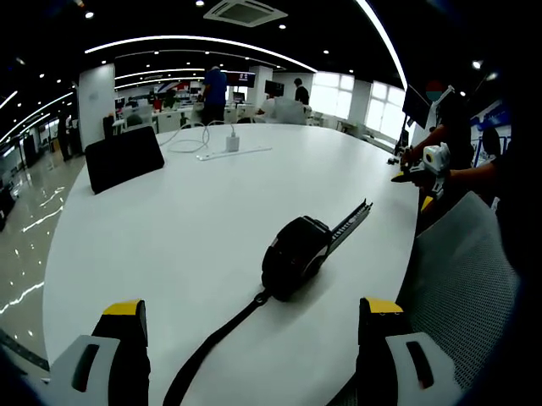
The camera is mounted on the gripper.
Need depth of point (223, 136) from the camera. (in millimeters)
783

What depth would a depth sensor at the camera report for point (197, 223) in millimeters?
286

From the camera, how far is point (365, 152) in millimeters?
1006

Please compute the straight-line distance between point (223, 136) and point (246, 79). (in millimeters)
2953

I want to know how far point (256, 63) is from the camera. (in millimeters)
4517

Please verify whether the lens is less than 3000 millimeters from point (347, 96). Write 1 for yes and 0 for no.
0

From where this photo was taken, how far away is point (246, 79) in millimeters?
2737

